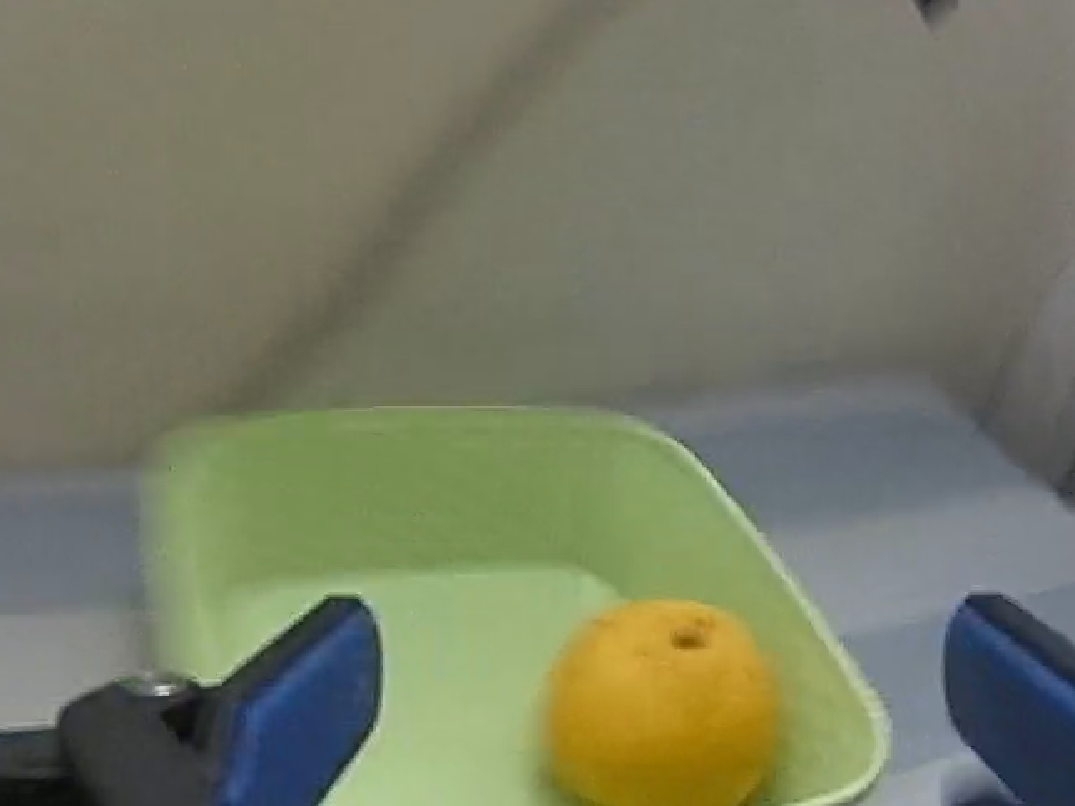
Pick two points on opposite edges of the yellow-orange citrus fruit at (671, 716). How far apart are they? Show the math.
Actual span: about 6.4 cm
Opposite edges: (542, 716), (788, 716)
Span in pixels = 788 - 542 = 246 px
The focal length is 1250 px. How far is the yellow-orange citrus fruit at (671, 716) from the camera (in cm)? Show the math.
Distance from the camera = focal length * actual span / span in pixels = 1250 * 6.4 / 246 = 32.5 cm
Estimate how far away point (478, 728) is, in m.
0.347
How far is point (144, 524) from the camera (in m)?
0.386
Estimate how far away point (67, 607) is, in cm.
34.1
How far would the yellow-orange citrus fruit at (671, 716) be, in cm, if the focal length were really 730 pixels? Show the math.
Distance from the camera = focal length * actual span / span in pixels = 730 * 6.4 / 246 = 19.0 cm
